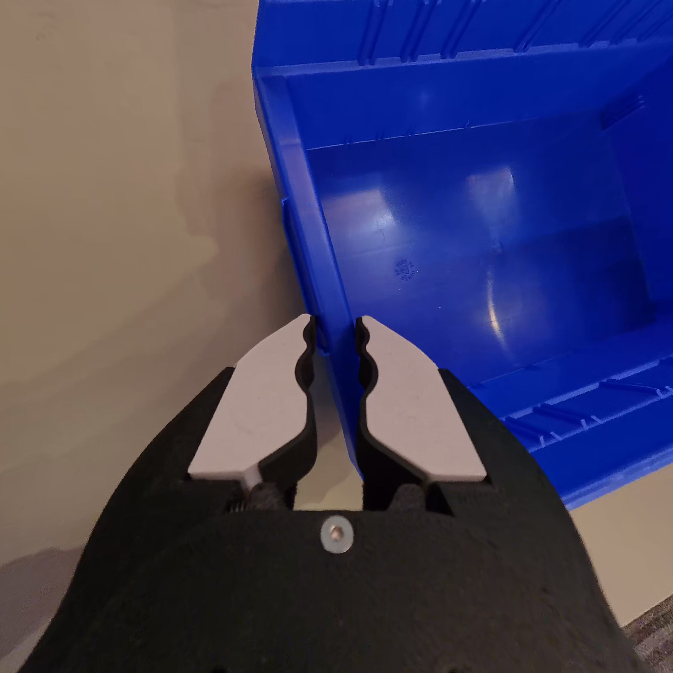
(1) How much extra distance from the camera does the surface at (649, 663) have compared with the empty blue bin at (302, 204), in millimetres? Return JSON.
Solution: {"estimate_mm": 1073}
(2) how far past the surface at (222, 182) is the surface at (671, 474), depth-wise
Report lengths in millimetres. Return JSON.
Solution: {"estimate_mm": 57}
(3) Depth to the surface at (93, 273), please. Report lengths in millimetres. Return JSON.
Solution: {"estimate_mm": 162}
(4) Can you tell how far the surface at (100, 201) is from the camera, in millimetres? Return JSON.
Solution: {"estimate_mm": 164}
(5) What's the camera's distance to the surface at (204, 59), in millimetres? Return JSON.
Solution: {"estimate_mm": 178}
